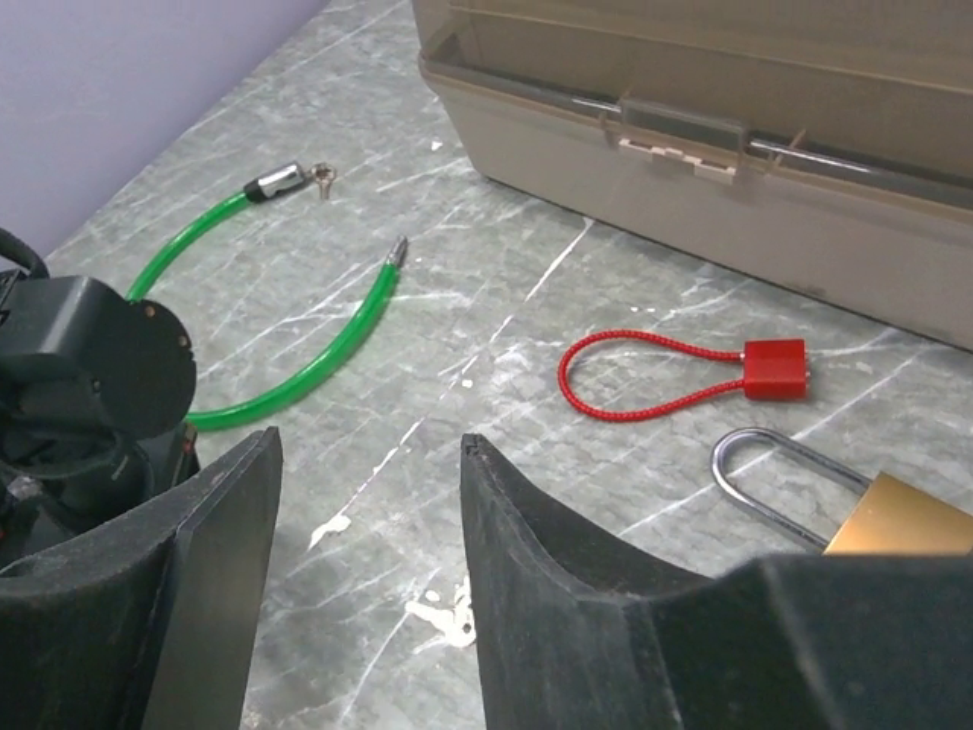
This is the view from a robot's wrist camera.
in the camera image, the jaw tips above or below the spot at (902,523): Above.
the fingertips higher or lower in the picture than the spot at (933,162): Lower.
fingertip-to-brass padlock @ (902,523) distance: 30.4cm.
